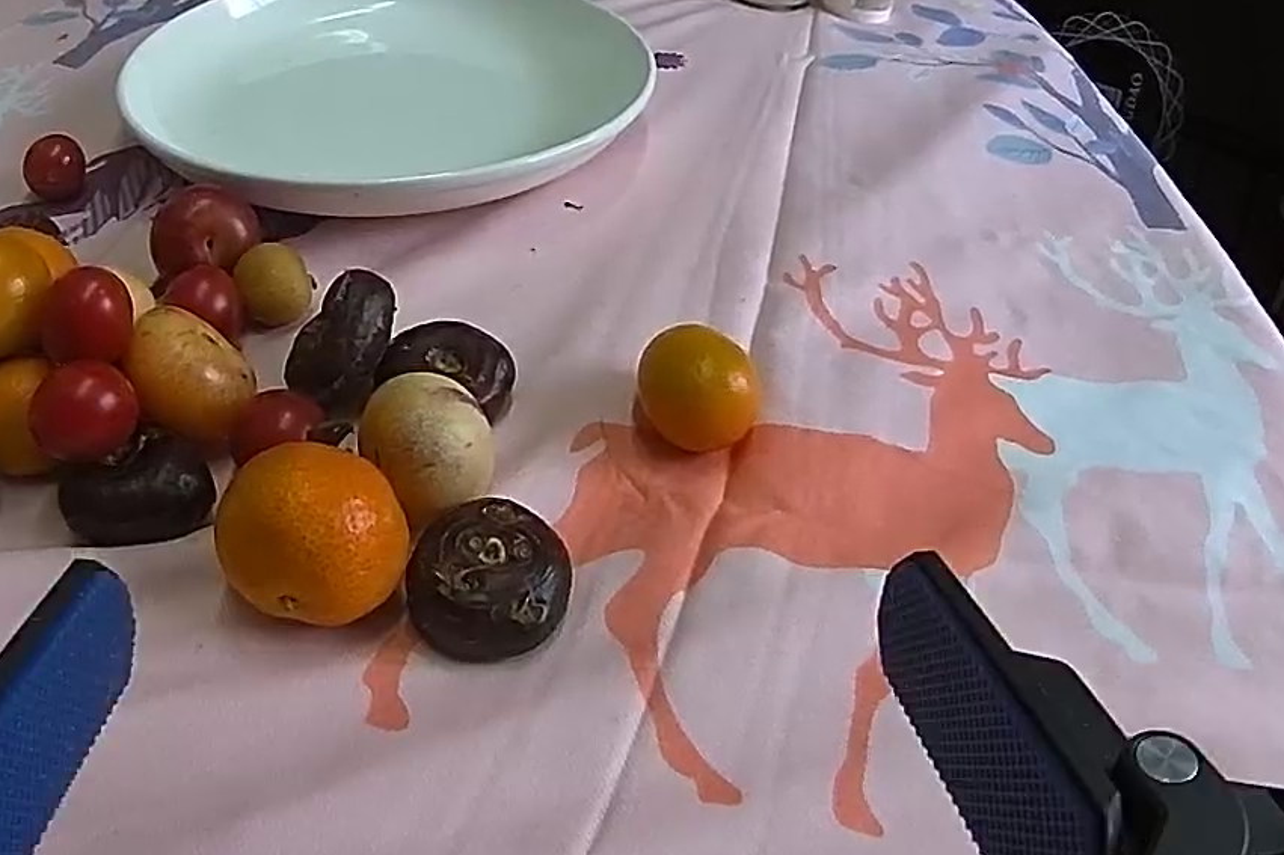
### How broad is the fruit near <694, 374>?
Approx. 3.6 cm

### Please work out how wide the orange near <308, 531> is.
Approx. 4.6 cm

### Based on this photo, what's the distance between the orange near <308, 531> and the fruit near <694, 374>?
Approx. 12.3 cm

### Tell me the distance from the viewpoint to the orange near <308, 531>.
Approx. 20.2 cm

